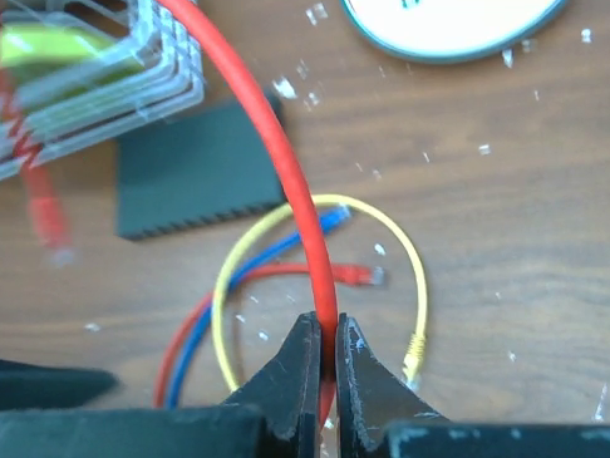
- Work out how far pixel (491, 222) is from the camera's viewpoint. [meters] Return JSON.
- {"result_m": 0.355}
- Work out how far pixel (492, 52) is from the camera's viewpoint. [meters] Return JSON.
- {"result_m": 0.388}
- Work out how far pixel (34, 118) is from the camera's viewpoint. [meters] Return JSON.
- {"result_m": 0.446}
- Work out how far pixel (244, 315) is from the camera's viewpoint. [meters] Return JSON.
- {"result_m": 0.408}
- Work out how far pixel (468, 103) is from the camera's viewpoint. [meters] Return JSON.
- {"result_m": 0.385}
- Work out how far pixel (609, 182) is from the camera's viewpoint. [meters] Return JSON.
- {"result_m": 0.333}
